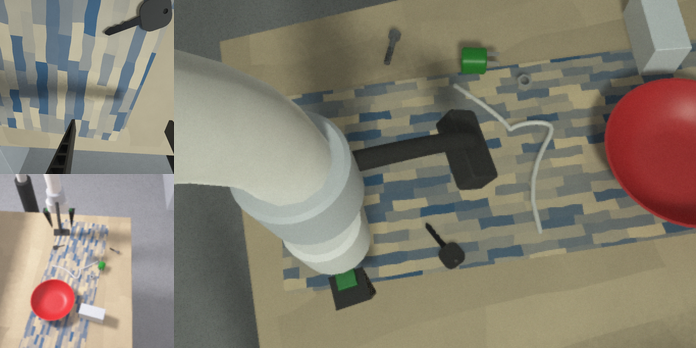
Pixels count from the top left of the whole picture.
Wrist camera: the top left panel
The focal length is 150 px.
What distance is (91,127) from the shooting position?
20.6cm

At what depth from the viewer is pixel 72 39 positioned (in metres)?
0.138

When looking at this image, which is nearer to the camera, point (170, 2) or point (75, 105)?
point (170, 2)

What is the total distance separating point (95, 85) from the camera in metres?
0.165

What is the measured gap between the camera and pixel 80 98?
177 mm

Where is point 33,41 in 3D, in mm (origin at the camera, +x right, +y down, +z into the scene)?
(-51, -43, 142)

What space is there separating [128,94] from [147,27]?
2.97 inches

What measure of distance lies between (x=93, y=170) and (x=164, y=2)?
236.0 cm

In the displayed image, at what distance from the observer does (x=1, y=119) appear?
0.684 ft

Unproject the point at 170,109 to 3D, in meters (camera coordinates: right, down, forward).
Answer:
(0.106, 0.028, 0.179)

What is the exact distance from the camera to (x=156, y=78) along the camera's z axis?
0.155m

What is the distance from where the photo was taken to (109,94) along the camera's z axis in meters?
0.170

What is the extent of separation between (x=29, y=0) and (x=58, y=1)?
23 millimetres

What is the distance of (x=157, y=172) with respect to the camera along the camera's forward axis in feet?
6.608

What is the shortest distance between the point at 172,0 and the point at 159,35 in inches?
1.07

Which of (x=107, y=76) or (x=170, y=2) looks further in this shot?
(x=107, y=76)

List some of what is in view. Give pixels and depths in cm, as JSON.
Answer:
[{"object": "key", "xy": [147, 17], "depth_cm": 11.9}]

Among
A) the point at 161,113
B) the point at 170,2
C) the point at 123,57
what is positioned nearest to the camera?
the point at 170,2
